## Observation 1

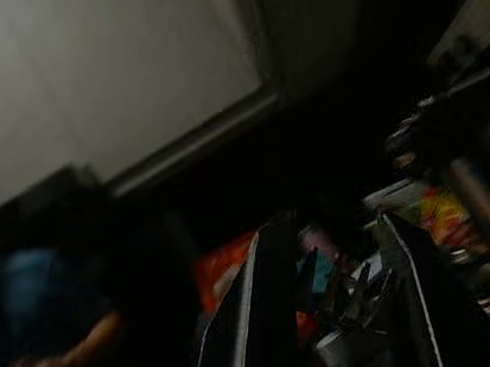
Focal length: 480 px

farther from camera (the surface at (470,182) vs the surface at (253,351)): the surface at (470,182)
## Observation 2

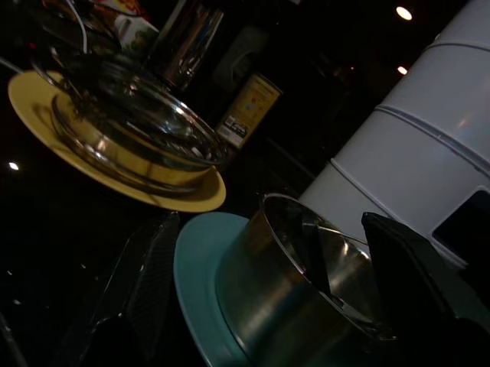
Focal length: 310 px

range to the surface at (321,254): 0.257 m
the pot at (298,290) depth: 0.180 m
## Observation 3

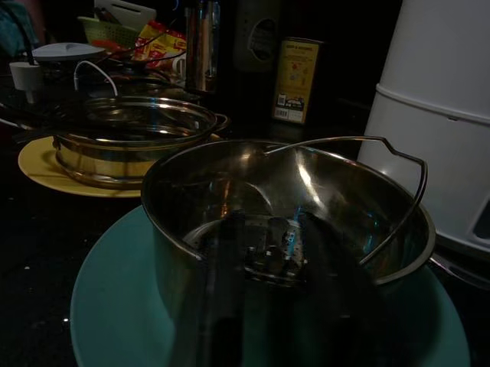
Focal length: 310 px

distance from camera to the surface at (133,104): 0.369 m
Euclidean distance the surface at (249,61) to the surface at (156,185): 0.396 m
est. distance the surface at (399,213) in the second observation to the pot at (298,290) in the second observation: 0.244 m
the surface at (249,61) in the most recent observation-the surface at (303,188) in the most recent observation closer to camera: the surface at (303,188) in the most recent observation
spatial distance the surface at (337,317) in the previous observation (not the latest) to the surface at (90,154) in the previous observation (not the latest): 0.210 m
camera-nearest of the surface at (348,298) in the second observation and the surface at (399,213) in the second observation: the surface at (348,298) in the second observation
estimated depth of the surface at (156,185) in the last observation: 0.167 m
